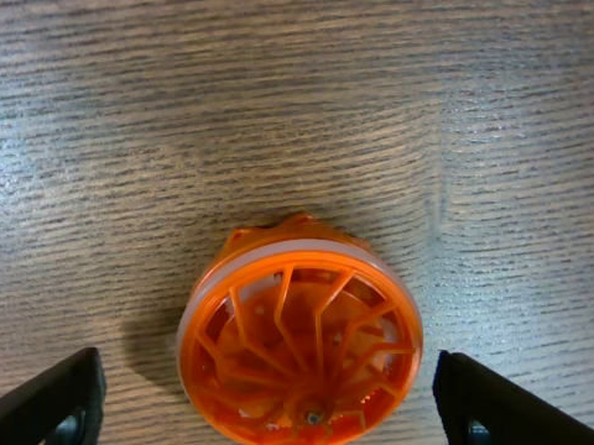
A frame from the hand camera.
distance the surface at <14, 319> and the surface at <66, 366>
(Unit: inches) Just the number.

1.3

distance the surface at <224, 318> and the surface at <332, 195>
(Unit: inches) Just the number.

1.5

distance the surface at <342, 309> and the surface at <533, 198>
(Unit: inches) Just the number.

2.4

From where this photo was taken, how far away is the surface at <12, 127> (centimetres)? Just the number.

8.5

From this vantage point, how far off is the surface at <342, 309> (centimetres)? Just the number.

8.1

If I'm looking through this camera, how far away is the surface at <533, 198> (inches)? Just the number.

4.1

